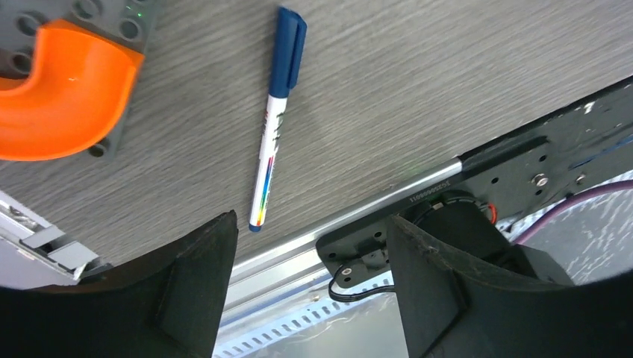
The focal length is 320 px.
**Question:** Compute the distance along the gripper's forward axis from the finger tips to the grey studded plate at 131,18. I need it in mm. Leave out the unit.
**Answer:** 56

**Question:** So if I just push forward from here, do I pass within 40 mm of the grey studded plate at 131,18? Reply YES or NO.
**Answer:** NO

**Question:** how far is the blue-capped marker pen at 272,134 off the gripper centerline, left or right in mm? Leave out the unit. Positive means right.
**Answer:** -22

